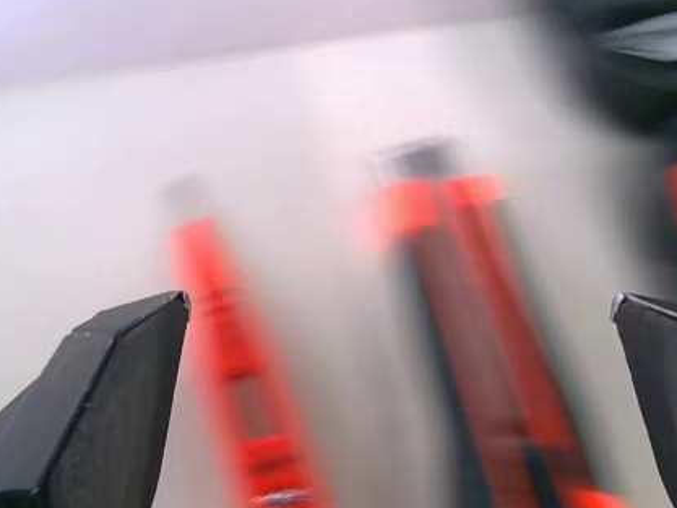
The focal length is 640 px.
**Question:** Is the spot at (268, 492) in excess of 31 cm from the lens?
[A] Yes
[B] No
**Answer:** [B]

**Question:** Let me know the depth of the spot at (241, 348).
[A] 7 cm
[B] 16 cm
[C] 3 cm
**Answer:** [B]

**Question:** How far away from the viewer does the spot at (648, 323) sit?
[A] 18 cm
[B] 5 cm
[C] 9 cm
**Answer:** [C]

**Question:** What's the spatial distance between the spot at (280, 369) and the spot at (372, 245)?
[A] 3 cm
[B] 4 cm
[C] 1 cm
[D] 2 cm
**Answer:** [B]

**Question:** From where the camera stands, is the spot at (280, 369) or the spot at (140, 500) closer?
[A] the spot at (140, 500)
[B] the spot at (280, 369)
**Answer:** [A]

